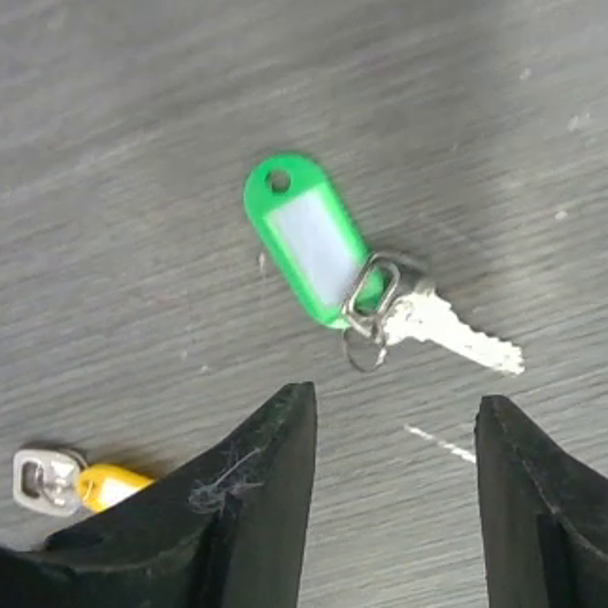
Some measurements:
> How much reach is still needed along the approach axis to get level with the yellow-tagged key at (104,486)?
1.6 cm
> Where does the green-headed key at (304,227) sit laterally compared with the fingertips?
left: 2.3 cm
> Is the yellow-tagged key at (104,486) further left than the gripper is?
yep
> How far is it, along the gripper's heading, from the fingertips to the green-headed key at (304,227)?
5.4 cm
